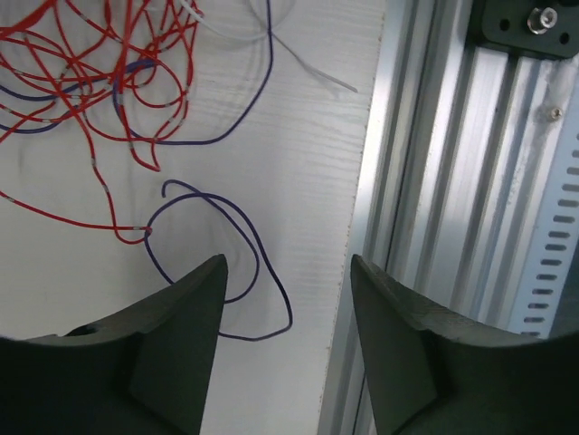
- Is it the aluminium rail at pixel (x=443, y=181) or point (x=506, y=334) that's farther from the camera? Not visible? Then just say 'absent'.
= aluminium rail at pixel (x=443, y=181)
